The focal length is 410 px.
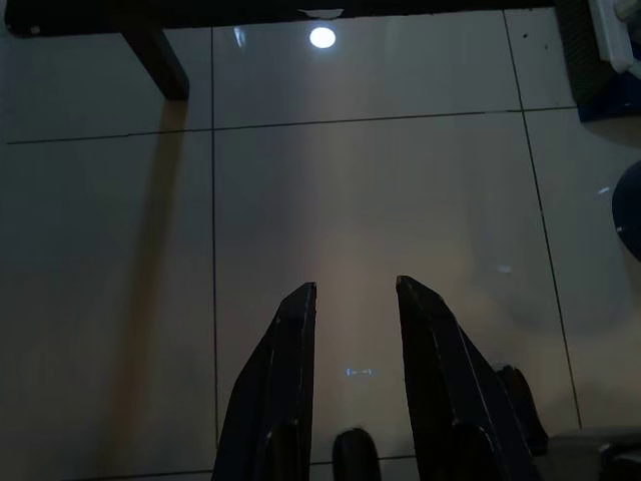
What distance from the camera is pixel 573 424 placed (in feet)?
2.000

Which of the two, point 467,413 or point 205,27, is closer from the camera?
point 467,413

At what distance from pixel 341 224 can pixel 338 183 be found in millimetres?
70

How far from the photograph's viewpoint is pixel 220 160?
689mm

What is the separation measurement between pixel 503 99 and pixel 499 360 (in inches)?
17.27

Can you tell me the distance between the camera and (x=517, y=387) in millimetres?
604

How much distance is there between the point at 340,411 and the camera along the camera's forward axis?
2.002ft

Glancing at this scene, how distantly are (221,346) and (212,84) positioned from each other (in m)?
0.442

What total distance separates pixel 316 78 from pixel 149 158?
31.6 cm

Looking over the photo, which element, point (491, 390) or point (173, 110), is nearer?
point (491, 390)

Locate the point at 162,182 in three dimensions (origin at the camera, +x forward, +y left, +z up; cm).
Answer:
(68.1, 26.5, 9.3)

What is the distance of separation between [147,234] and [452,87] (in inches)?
22.56

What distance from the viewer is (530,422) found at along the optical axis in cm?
58.6

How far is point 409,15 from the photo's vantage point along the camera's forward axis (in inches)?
29.14

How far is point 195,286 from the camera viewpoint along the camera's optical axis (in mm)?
651

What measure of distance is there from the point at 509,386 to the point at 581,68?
1.786 ft

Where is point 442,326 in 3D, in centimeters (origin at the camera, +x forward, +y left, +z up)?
(8.5, -2.5, -1.8)

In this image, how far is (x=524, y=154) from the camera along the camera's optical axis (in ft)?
2.275

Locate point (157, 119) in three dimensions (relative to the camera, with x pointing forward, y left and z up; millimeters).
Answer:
(700, 282, 203)

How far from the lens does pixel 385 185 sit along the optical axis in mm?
678

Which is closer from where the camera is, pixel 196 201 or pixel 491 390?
pixel 491 390
